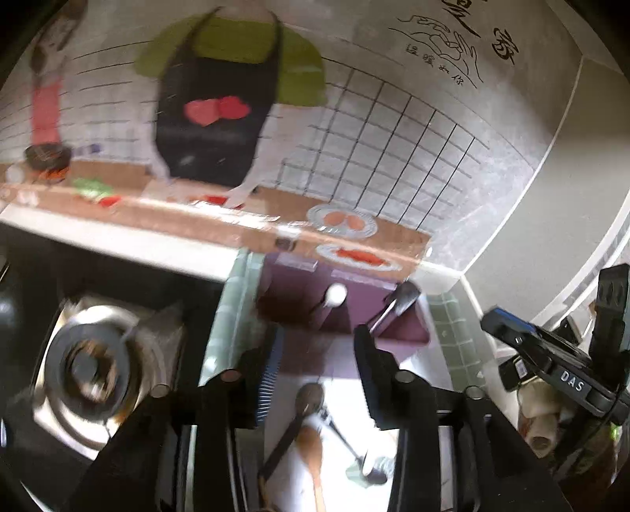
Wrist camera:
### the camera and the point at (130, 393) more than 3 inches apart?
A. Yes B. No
A.

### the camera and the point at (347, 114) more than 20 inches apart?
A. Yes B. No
B.

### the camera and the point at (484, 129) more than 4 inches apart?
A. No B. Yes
B.

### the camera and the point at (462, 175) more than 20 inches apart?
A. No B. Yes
A.

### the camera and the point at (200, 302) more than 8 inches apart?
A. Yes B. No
A.

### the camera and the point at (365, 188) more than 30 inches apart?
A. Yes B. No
B.

